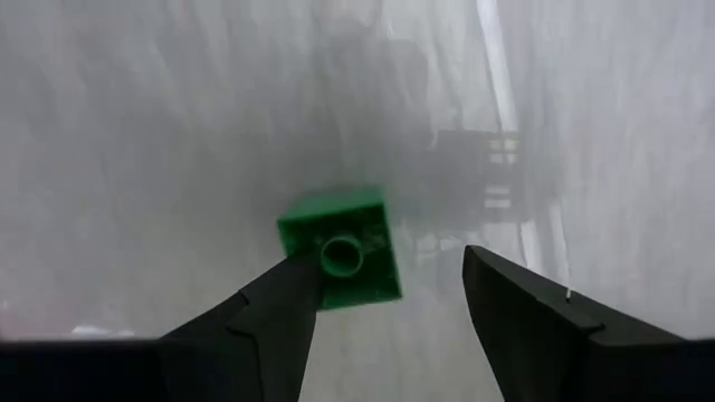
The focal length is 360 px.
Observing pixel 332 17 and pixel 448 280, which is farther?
pixel 448 280

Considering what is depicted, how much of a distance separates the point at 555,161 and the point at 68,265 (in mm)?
184

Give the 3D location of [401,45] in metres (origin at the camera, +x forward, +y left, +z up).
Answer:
(0.113, -0.014, 0.048)

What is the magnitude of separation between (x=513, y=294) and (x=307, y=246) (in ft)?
0.181

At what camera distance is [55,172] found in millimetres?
131

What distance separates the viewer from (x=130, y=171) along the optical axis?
0.423 ft

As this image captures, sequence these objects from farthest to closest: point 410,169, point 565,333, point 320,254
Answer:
point 410,169
point 320,254
point 565,333

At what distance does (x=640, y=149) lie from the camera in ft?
0.386

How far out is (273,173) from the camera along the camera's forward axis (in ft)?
0.415

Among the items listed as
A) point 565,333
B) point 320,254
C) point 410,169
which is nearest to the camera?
point 565,333

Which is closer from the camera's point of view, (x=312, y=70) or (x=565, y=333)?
(x=565, y=333)

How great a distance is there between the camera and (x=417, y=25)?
11.1 centimetres

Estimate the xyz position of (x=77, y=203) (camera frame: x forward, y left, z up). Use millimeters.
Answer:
(134, 104, -1)

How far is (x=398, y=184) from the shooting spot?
12.5 centimetres

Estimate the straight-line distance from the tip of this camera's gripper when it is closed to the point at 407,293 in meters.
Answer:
0.033

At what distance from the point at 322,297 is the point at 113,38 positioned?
0.350ft

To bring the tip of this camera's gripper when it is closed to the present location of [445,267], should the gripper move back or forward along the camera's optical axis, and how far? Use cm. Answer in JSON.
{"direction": "forward", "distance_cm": 2.4}

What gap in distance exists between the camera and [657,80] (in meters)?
0.112

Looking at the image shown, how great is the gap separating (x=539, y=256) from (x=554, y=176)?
29 millimetres

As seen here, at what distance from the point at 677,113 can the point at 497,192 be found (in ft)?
0.196

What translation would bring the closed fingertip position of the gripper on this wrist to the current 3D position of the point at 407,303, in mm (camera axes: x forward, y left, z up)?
(29, -8, -21)

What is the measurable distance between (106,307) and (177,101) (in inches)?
3.56

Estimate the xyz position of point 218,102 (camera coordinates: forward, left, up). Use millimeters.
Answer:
(121, 46, 33)

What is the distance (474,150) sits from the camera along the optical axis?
0.396 feet

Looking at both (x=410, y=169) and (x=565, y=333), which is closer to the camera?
(x=565, y=333)

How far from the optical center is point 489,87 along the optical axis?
0.115 metres

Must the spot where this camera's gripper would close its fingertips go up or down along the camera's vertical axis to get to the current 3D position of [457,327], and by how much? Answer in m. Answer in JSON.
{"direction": "down", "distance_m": 0.031}
